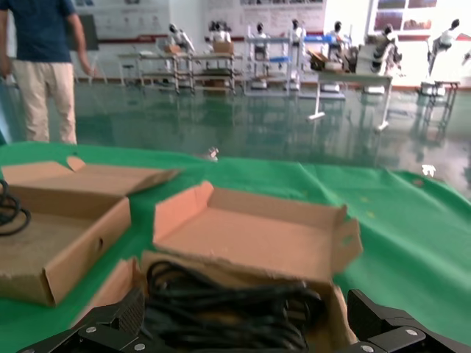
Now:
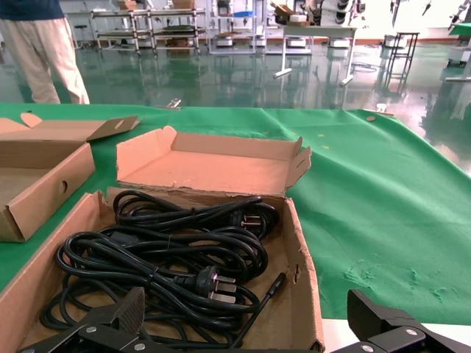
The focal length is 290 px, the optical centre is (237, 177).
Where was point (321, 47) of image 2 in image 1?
[355, 92]
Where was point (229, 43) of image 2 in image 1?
[264, 86]
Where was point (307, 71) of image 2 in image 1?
[340, 115]
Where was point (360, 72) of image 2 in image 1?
[396, 118]
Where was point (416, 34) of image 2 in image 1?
[456, 84]
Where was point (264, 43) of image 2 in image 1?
[298, 87]
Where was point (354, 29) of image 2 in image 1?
[390, 78]
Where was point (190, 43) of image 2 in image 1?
[227, 84]
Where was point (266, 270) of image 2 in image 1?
out of view
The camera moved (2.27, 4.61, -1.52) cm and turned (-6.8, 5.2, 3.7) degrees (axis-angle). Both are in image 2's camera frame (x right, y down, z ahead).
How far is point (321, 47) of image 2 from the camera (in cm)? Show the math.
Match in image 1: (355, 92)
Lens distortion: small
Corrected for the turn = (355, 92) rotated by (6.8, -5.2, -3.7) degrees = (323, 50)
Shift in y = 50 - 47 = 3 px, too small to triangulate
Estimated depth ≈ 399.0 cm
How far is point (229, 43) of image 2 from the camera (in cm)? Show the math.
Match in image 1: (264, 86)
Lens distortion: small
Corrected for the turn = (264, 86) rotated by (6.8, -5.2, -3.7) degrees = (231, 46)
Shift in y = 46 - 43 = 3 px, too small to triangulate
Estimated depth ≈ 398.7 cm
